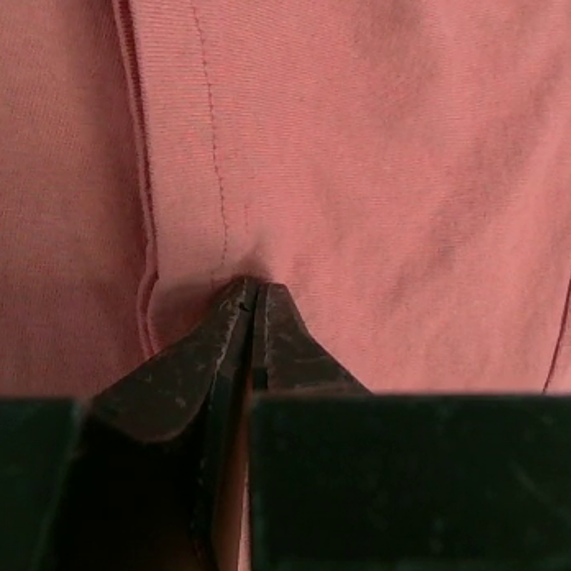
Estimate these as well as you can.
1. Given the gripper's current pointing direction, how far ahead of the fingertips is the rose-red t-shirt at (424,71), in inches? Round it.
2 inches.
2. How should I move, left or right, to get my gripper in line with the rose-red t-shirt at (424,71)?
Right.
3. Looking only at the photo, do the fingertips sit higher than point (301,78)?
No.
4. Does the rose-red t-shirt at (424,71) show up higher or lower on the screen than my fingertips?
Higher.
